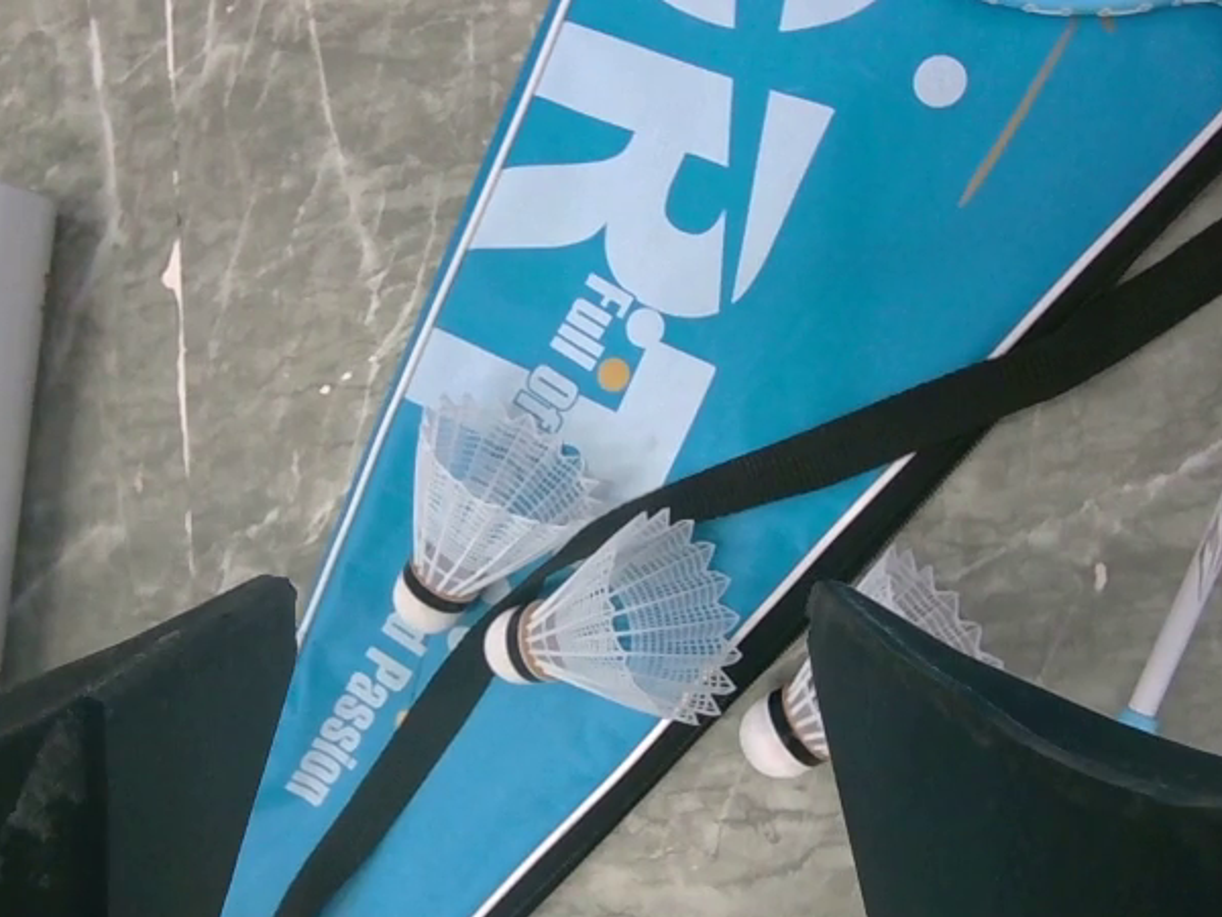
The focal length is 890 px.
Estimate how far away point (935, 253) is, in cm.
27.3
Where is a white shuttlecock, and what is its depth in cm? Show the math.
Location: (626, 632)
Edge pixels: (601, 694), (644, 516)
Apparent size = √((644 − 601)² + (694 − 516)²) = 183 px
True size ≈ 5.4 cm
Distance from the camera = focal length × true size ÷ apparent size = 890 × 5.4 ÷ 183 = 26.3 cm
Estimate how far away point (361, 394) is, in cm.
34.6
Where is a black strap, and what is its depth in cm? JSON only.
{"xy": [1125, 316], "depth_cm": 26.2}
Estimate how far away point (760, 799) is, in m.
0.299
